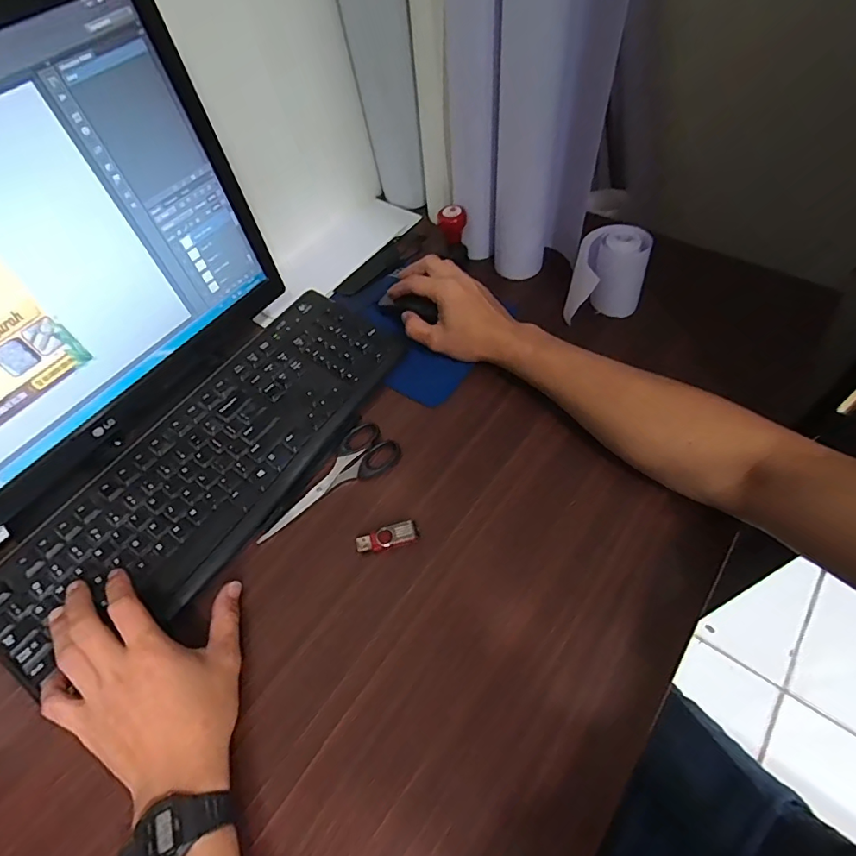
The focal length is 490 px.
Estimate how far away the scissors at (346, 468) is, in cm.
47.2
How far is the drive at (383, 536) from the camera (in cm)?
43.3
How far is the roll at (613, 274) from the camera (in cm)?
53.8
